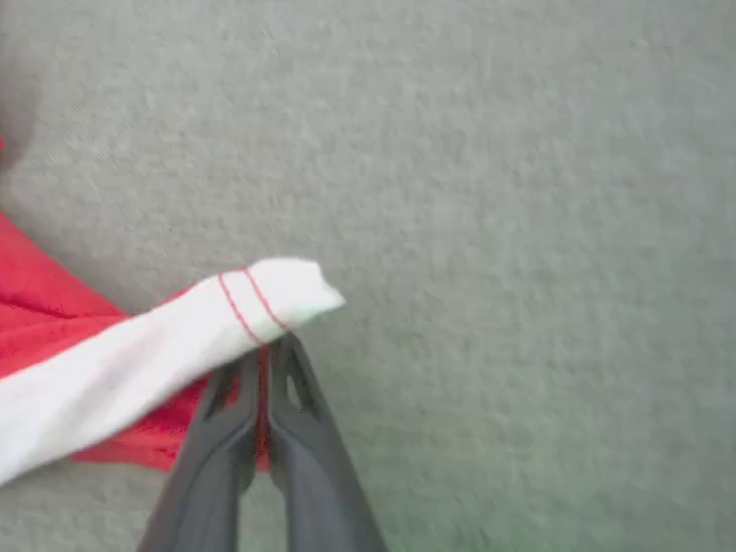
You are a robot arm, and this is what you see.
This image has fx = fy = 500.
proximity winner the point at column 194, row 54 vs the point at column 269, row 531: point at column 269, row 531
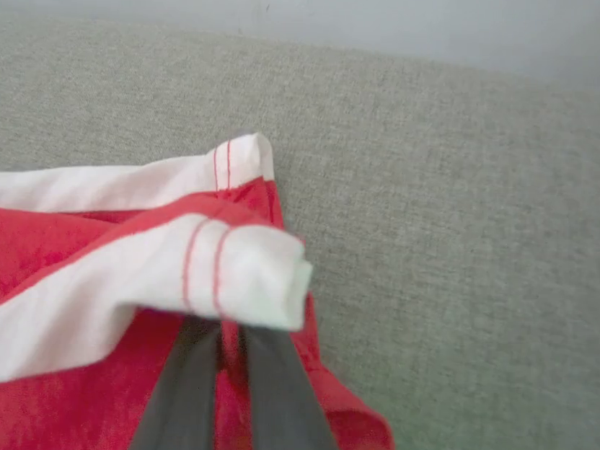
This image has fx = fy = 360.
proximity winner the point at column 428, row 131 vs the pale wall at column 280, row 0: point at column 428, row 131
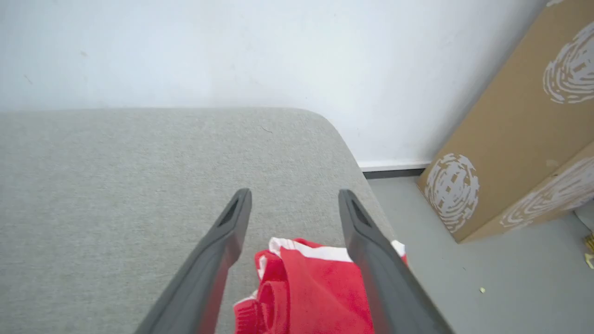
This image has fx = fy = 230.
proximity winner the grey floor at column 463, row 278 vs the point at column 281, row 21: point at column 281, row 21
